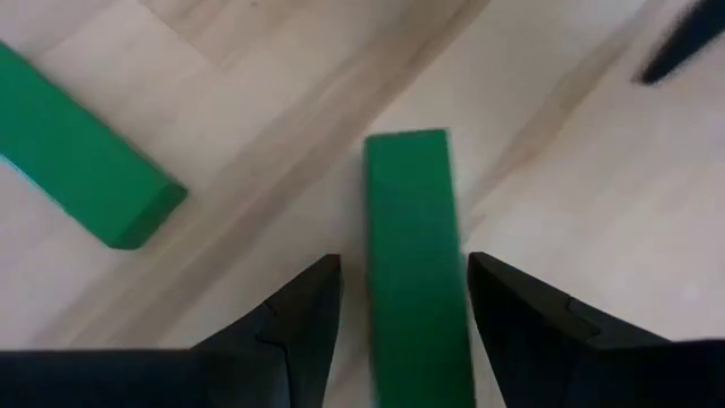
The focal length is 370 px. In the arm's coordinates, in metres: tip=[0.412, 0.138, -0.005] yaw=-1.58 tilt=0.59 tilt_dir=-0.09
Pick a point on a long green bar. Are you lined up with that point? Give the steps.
Long green bar: at (421, 353)
Where the gripper would land: (399, 268)
Offset right in the image ≈ 0.003 m
Offset up in the image ≈ -0.021 m
Image right, in the arm's axes = (cos(yaw), sin(yaw)) = (cos(-1.58), sin(-1.58)) = (-0.009, -1.000)
Image up, in the arm's axes = (-sin(yaw), cos(yaw)) = (1.000, -0.009)
Move = offset right × image right + offset up × image up = 0.003 × (-0.009, -1.000) + (-0.021) × (1.000, -0.009) = (-0.021, -0.003) m
Goal = tip + move = (0.412, 0.138) + (-0.021, -0.003) = (0.391, 0.135) m
Distance to move = √((-0.021)² + (-0.003)²) = 0.021 m
Lined up (within 0.02 m)? 0.021 ≥ 0.02, so no
